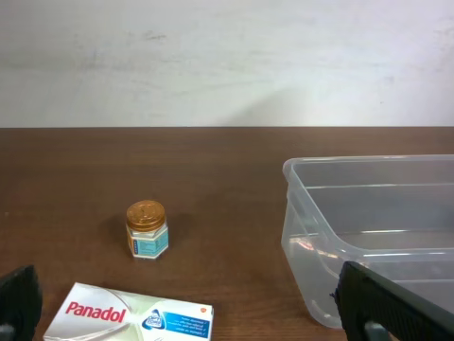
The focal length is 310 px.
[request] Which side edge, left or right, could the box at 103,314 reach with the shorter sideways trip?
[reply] left
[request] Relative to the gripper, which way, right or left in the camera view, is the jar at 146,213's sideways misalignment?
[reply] left
